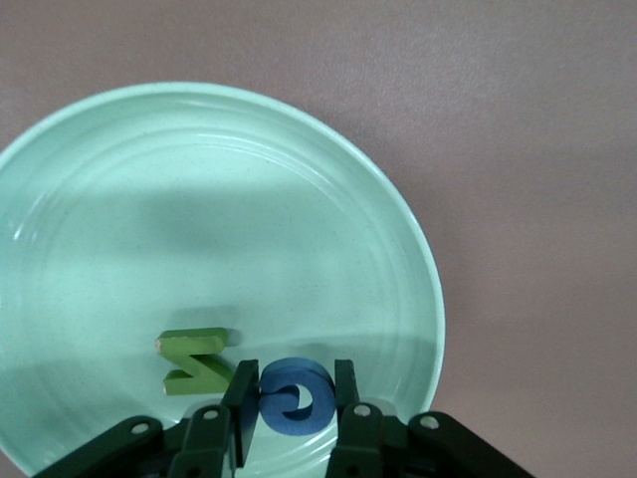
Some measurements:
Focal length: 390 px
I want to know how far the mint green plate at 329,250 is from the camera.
Somewhere near 6.5 in.
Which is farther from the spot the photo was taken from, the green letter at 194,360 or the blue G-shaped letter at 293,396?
That would be the green letter.
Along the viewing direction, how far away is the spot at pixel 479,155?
Around 6.4 in.
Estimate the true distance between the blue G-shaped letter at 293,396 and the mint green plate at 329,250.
roughly 2.4 in
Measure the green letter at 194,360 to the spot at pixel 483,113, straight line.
6.4 in or so.
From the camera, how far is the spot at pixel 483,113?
6.2 in from the camera.
